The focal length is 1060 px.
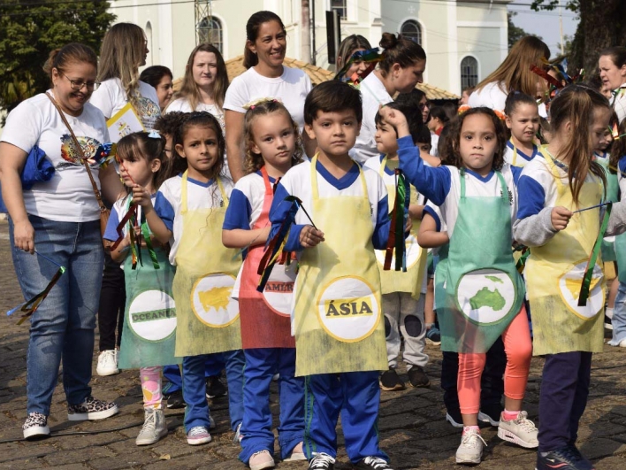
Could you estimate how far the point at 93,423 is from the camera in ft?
20.0

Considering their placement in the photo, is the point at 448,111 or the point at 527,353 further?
the point at 448,111

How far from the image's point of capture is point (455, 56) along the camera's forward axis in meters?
57.1

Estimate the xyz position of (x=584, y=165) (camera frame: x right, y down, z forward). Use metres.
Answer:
(1.18, -0.30, 4.61)

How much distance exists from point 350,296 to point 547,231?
875 mm

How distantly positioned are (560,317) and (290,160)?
1482 mm

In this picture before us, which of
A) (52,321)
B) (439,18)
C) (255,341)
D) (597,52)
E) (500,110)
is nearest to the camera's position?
(255,341)

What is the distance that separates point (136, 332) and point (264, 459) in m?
1.23

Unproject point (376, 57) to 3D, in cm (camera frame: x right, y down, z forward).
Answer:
(38, -107, 635)

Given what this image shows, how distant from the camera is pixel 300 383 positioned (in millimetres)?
5044

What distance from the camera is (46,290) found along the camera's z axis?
572 centimetres

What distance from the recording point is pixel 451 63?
2247 inches

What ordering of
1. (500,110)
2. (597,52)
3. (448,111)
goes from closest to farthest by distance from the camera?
(500,110), (448,111), (597,52)

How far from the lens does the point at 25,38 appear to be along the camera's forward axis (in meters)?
42.3

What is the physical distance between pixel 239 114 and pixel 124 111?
931 millimetres

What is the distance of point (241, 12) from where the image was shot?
52046 millimetres

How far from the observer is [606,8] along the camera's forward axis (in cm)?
1844

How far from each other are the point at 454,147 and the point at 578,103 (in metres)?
0.71

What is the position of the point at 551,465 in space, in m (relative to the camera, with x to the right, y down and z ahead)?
(1.01, 0.98, 4.50)

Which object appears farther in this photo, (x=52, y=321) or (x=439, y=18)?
(x=439, y=18)

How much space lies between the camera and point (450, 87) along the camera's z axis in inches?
2255

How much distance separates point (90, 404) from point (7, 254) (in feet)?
42.8
